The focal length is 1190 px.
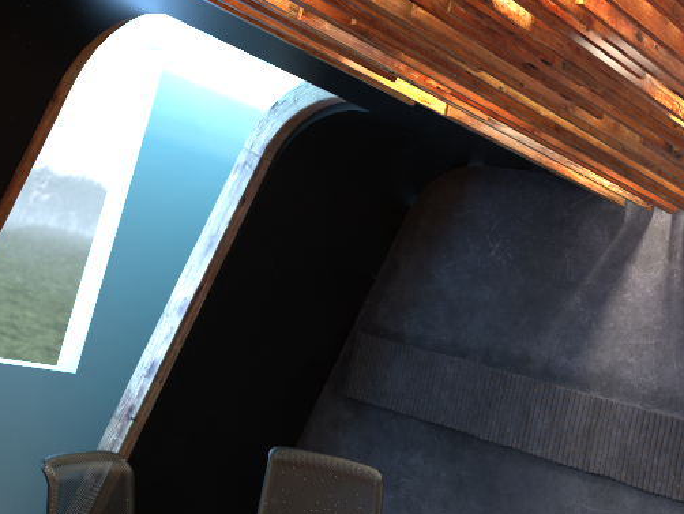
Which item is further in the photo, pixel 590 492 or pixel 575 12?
pixel 590 492

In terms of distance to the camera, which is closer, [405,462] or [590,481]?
[590,481]

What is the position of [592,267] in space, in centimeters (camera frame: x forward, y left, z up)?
(782, -161, -6)

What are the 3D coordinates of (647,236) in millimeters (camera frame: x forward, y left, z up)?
(7625, -1932, 132)

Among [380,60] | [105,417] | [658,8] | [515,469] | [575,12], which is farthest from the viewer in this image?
[105,417]

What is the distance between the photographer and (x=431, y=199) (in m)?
8.64

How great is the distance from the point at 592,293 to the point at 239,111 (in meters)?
2.93

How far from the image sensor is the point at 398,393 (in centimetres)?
850

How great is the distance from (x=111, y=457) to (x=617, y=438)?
4056 mm

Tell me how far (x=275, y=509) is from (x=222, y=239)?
2.34 meters

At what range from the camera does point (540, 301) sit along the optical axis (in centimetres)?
800

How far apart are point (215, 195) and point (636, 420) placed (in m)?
3.37

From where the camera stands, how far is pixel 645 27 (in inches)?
140

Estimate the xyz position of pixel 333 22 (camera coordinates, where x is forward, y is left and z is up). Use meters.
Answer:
(4.54, 0.03, 0.90)

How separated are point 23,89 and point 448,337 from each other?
3601 millimetres

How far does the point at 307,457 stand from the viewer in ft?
18.7

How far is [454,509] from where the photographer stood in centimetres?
813

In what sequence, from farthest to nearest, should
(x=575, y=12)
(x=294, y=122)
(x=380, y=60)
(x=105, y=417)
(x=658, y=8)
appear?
(x=105, y=417)
(x=294, y=122)
(x=380, y=60)
(x=575, y=12)
(x=658, y=8)

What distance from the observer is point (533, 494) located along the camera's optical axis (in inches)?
308

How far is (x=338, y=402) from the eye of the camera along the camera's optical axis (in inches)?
347

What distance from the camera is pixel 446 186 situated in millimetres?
8586

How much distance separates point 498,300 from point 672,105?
3.71 meters

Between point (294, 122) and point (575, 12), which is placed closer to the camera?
point (575, 12)
